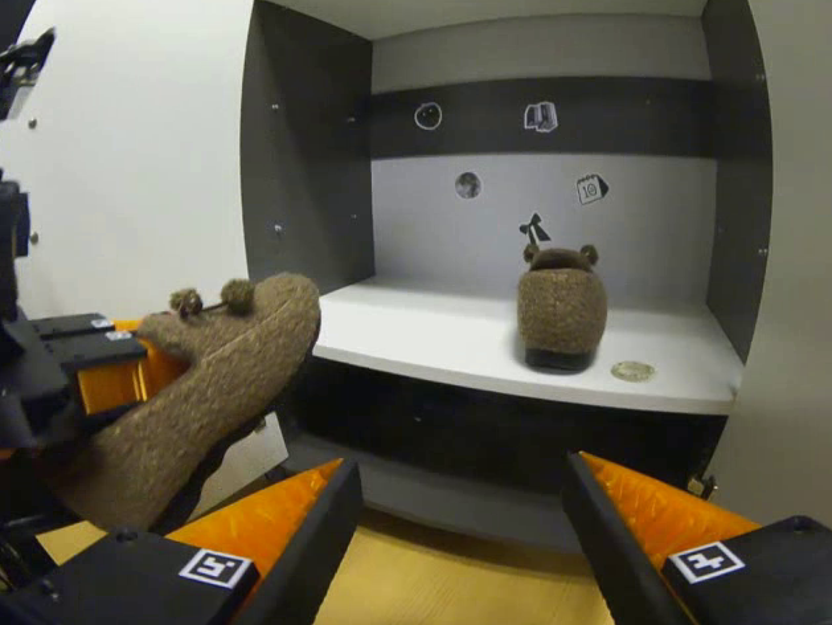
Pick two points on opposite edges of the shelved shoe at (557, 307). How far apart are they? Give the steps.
Actual span ~ 7.1 cm
Opposite edges: (516, 307), (607, 309)
Span in pixels = sqrt((607 - 516)**2 + (309 - 307)**2) = 91 px
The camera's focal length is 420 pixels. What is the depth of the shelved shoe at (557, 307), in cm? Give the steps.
Depth = focal length * actual span / span in pixels = 420 * 7.1 / 91 = 32.8 cm
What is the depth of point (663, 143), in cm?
46.5
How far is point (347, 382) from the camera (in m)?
0.601
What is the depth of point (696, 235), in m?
0.477
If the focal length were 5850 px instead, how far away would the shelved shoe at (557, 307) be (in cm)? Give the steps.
Depth = focal length * actual span / span in pixels = 5850 * 7.1 / 91 = 456.4 cm
